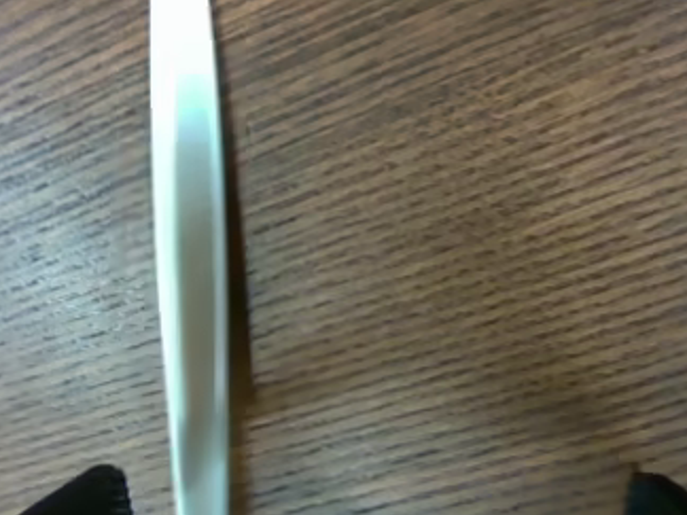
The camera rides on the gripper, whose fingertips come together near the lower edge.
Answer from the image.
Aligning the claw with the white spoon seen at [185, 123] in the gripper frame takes 3 cm to the left and 5 cm up.
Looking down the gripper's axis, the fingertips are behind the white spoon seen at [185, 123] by 3 cm.
